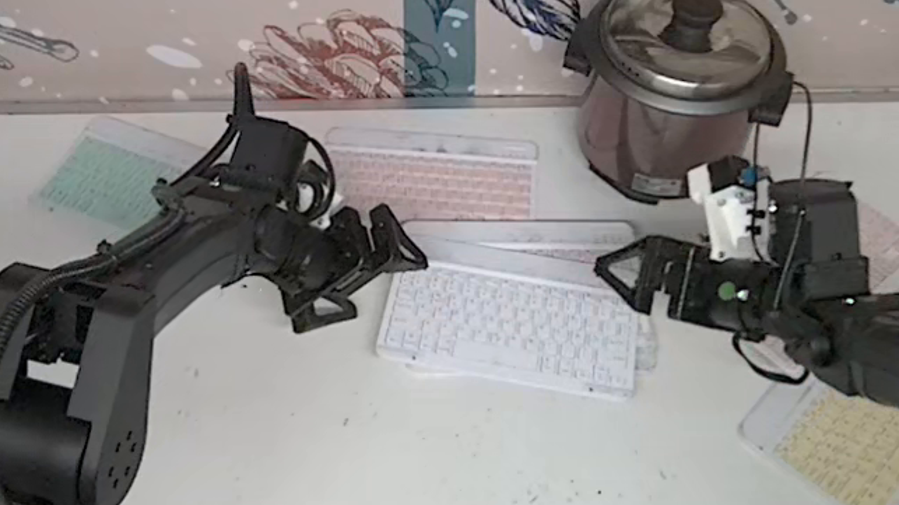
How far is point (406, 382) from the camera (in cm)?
100.3
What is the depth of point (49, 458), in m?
0.55
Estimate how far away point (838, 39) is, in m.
1.21
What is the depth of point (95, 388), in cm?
56.2
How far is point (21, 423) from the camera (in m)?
0.56
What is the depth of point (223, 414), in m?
0.97
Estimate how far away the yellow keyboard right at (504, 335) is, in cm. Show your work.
Opposite edges: (378, 328), (630, 342)
Physical span: about 24.9 cm
Apparent span = sqrt((630 - 378)^2 + (342 - 328)^2) = 252 px
Focal length: about 1020 px
Depth = focal length * physical span / apparent span = 1020 * 24.9 / 252 = 100.8 cm
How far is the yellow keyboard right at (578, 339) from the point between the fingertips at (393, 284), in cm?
19.0
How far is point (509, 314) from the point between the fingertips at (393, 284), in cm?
12.0
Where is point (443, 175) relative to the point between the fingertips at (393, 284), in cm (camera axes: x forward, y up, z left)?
16.2, 10.9, -5.6
